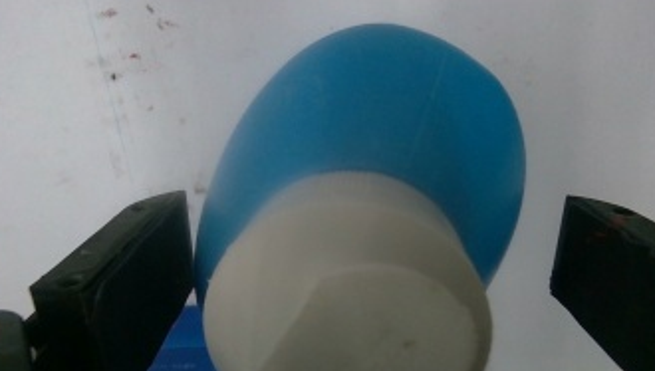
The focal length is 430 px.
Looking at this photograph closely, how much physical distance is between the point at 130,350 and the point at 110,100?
19.2 centimetres

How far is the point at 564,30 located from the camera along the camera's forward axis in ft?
0.656

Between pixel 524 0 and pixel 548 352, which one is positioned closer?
pixel 524 0

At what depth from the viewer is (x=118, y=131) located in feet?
0.767

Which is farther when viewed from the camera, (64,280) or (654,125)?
(654,125)

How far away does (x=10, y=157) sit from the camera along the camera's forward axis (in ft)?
0.799

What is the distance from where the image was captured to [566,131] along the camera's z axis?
8.44 inches

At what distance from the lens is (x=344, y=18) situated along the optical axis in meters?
0.206

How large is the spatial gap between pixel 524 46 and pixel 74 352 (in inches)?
8.36

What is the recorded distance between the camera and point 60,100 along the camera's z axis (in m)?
0.230

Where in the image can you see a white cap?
[354, 312]

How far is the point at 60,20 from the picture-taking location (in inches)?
8.52

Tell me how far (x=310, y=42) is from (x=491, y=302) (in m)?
0.174

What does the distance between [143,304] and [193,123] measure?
166 millimetres

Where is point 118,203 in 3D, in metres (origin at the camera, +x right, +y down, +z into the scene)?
(-0.121, 0.010, 0.248)

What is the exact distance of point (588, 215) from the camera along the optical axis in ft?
0.274

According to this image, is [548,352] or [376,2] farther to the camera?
[548,352]

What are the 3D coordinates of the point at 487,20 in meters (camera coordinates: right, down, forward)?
(0.075, -0.077, 0.201)
